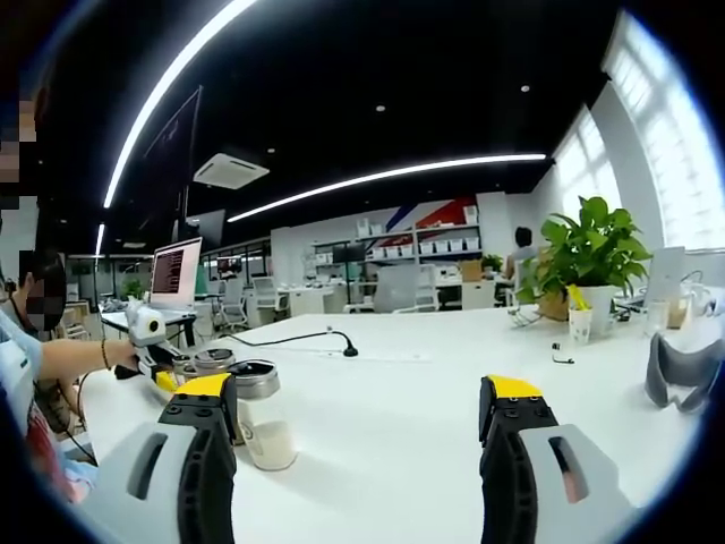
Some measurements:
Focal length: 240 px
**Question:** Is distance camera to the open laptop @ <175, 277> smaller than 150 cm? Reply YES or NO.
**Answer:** YES

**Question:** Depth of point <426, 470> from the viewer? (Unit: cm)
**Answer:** The range from the camera to point <426, 470> is 17 cm.

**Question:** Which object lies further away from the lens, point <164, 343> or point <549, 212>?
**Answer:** Checking point <164, 343> against point <549, 212>, the farther from the camera turns out to be point <549, 212>.

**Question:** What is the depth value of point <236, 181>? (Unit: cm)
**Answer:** Point <236, 181> appears at a camera distance of 316 cm.

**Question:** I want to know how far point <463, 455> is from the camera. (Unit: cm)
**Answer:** Point <463, 455> sits 19 cm from the camera.

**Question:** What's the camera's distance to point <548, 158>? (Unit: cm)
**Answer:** Point <548, 158> has a depth from the camera of 283 cm.

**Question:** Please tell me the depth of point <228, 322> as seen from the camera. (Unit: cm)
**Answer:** Relative to the camera, point <228, 322> sits at a depth of 280 cm.

